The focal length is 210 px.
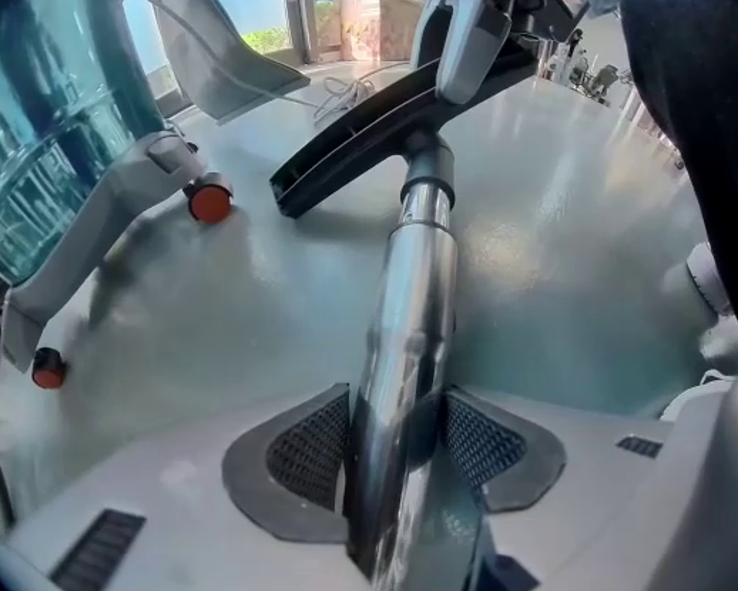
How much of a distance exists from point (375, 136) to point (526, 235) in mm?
156

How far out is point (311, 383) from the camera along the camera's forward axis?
122 mm

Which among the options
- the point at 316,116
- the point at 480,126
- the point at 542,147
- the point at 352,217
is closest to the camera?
the point at 352,217

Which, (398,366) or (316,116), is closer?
(398,366)

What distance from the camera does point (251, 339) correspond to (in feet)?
0.446

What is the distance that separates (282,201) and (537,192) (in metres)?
0.267

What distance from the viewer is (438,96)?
11.3 cm

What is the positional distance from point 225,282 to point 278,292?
5.3cm

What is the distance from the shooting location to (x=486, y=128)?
0.873ft

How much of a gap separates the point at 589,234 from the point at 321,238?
267 millimetres

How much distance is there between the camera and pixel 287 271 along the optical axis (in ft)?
0.528

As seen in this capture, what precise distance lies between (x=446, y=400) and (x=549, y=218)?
20.7 cm

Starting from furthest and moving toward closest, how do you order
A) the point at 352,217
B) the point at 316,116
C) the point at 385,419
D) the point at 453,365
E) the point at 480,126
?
the point at 316,116 → the point at 480,126 → the point at 352,217 → the point at 453,365 → the point at 385,419

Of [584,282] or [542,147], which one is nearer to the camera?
[584,282]

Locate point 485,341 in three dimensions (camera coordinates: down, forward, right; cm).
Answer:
(2.9, 12.1, 7.1)

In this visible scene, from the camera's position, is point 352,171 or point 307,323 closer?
point 307,323

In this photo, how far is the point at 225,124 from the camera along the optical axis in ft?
1.408

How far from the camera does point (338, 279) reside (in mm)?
153

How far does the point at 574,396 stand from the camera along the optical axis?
9.5cm

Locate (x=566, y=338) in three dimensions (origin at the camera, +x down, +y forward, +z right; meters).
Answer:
(0.032, 0.113, 0.135)

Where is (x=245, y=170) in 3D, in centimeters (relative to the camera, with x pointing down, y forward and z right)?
(-17.4, 25.9, -17.9)

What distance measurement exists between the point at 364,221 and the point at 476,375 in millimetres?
148

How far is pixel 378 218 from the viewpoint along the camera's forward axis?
18.2 centimetres
